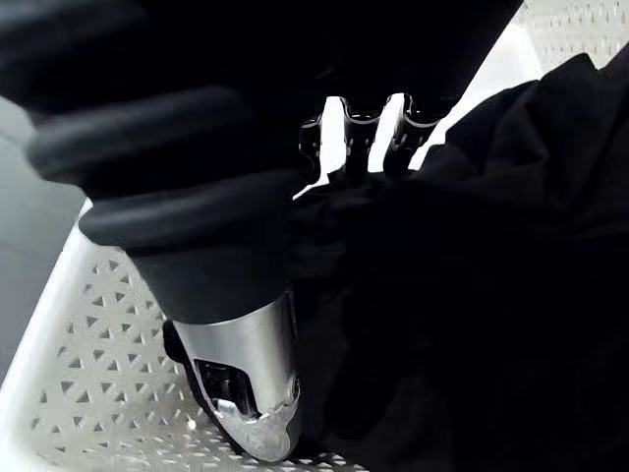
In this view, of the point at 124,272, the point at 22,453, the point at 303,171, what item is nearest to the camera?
the point at 303,171

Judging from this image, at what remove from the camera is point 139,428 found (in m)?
0.143

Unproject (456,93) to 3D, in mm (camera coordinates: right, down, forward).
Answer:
(41, -42, 82)

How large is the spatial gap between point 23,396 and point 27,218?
0.234 meters

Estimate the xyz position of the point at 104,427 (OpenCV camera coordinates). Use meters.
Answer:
(-0.090, 0.080, 0.130)

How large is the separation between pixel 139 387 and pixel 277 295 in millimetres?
121

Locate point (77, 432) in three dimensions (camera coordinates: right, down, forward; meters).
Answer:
(-0.096, 0.077, 0.121)

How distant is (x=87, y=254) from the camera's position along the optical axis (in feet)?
0.428

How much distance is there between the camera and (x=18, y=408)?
10.6cm

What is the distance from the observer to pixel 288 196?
64 mm

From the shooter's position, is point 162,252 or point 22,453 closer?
point 162,252

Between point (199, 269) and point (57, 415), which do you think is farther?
point (57, 415)

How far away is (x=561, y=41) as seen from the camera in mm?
183

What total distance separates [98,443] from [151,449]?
23 mm

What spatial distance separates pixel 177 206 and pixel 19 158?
318 millimetres

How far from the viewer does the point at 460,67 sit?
0.071m

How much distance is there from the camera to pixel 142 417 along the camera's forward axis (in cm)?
14.6

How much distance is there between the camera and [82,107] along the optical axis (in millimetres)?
49

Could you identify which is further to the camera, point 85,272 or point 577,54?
point 577,54

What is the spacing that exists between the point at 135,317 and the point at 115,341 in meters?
0.013

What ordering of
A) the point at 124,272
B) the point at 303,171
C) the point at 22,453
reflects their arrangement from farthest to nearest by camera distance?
the point at 124,272 > the point at 22,453 > the point at 303,171

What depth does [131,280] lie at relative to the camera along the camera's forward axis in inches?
5.70
